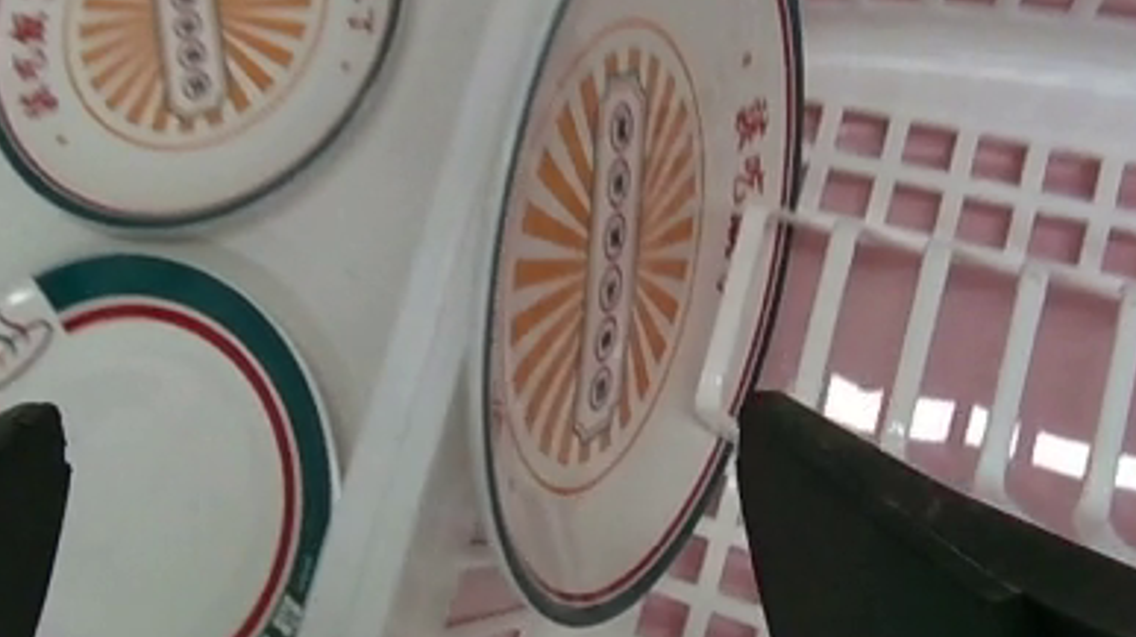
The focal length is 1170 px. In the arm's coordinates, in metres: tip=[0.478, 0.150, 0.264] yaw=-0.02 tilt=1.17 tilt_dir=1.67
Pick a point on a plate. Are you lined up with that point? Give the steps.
Plate: at (204, 456)
Where the gripper would land if lowered straight down: (568, 499)
Error right in the picture ~ -0.146 m
Error up in the picture ~ 0.027 m
Picture right, in the arm's axes = (cos(yaw), sin(yaw)) = (cos(-0.02), sin(-0.02)) = (1.000, -0.020)
Picture up, in the arm's axes = (-sin(yaw), cos(yaw)) = (0.020, 1.000)
Move = error right * picture right + error up * picture up = -0.146 * (1.000, -0.020) + 0.027 * (0.020, 1.000) = (-0.145, 0.030) m
Target = tip + move = (0.478, 0.150) + (-0.145, 0.030) = (0.333, 0.180) m
Distance to move = sqrt((-0.145)**2 + 0.030**2) = 0.148 m
Lined up (within 0.02 m)? 0.148 >= 0.02, so no
